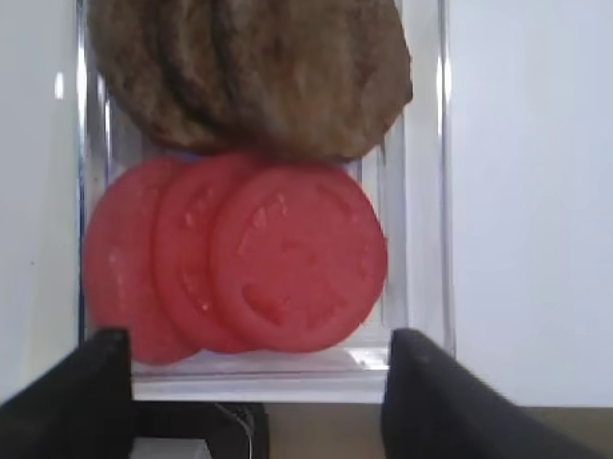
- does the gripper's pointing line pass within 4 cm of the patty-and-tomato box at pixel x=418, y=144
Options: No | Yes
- No
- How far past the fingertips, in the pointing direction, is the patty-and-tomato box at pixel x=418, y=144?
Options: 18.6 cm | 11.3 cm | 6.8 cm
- 18.6 cm
